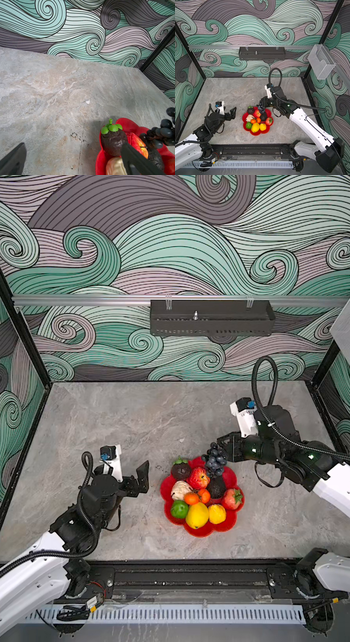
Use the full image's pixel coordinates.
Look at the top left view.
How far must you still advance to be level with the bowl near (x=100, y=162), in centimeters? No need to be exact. about 6 cm
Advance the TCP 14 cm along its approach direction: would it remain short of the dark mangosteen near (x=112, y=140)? no
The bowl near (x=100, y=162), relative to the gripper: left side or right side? right
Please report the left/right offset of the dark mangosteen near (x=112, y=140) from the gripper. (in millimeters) right by 89 mm
